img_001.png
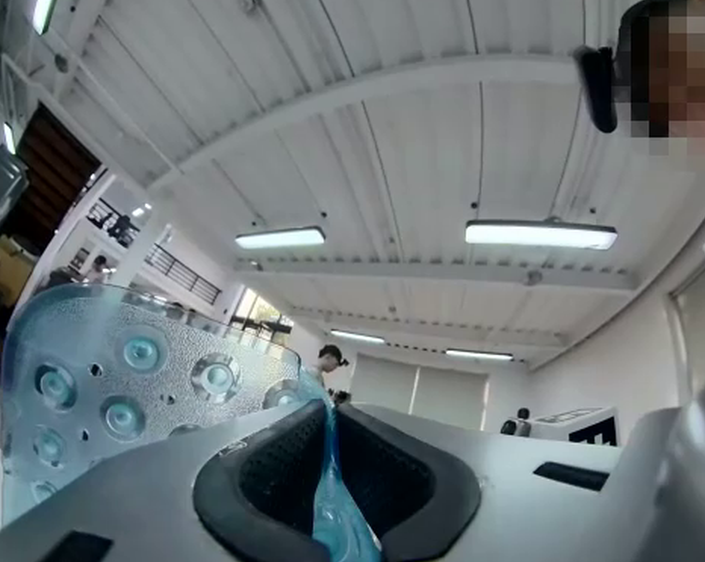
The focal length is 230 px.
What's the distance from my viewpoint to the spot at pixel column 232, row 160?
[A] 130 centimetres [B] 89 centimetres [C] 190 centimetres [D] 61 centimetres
[C] 190 centimetres

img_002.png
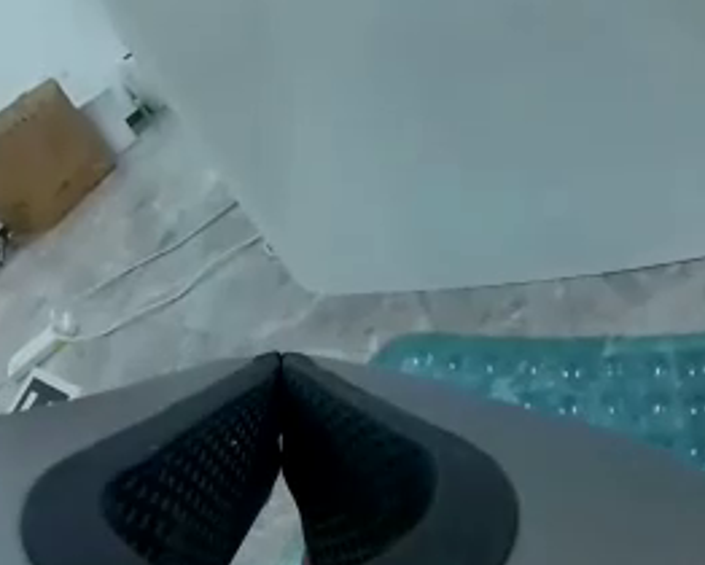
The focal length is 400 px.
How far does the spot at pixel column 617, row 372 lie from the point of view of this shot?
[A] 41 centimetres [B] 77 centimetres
[A] 41 centimetres

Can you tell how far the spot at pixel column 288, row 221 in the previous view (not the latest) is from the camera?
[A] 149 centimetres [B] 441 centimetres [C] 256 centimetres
[C] 256 centimetres

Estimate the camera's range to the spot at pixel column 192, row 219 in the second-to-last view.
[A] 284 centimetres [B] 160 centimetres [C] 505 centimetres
[A] 284 centimetres

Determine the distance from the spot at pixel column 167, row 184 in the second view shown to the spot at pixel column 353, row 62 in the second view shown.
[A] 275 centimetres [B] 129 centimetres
[B] 129 centimetres

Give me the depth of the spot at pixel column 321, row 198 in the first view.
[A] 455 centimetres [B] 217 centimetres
[B] 217 centimetres

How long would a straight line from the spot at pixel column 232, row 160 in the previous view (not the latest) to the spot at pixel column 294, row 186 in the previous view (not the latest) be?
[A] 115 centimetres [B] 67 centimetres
[B] 67 centimetres

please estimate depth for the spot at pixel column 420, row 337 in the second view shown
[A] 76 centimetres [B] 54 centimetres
[B] 54 centimetres

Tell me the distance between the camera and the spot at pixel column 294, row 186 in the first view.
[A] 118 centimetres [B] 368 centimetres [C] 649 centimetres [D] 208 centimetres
[D] 208 centimetres

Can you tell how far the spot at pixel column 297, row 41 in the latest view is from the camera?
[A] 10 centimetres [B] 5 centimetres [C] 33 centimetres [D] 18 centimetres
[C] 33 centimetres

